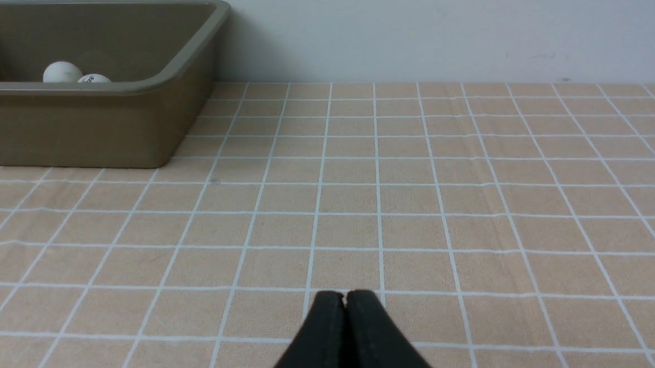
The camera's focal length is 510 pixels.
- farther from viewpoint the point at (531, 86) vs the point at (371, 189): the point at (531, 86)
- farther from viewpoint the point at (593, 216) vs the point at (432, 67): the point at (432, 67)
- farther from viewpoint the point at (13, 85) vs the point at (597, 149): the point at (597, 149)
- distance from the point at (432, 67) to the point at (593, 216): 26.2 cm
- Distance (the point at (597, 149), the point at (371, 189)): 20.5 cm
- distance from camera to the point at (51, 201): 40.9 cm
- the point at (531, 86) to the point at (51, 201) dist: 47.9 cm
